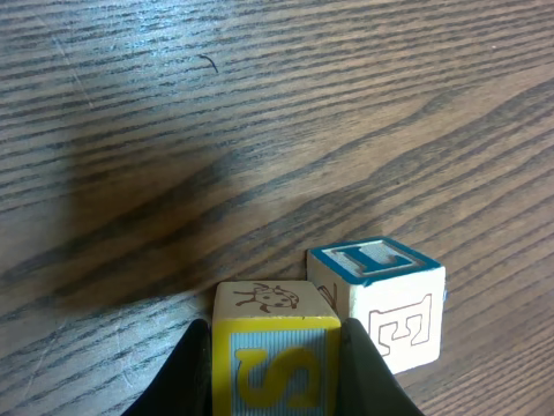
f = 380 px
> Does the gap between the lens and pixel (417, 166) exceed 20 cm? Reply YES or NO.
NO
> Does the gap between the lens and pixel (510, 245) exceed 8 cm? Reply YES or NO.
YES
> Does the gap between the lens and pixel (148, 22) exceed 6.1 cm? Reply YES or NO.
YES
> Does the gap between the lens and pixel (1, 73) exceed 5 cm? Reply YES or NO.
YES
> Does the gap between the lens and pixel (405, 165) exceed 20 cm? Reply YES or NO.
NO
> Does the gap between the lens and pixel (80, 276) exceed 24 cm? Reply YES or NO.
NO
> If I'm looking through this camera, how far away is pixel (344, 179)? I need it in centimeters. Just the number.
12.2
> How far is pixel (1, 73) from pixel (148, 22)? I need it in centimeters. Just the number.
3.6
